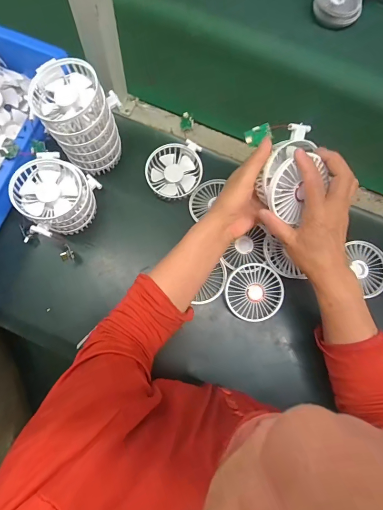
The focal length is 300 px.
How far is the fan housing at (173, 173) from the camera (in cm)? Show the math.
Edges: (173, 143), (173, 200)
Actual size ≈ 9.5 cm
Size in pixels = 200 − 143 = 57 px
Depth = focal length × actual size / size in pixels = 300 × 9.5 / 57 = 50.0 cm
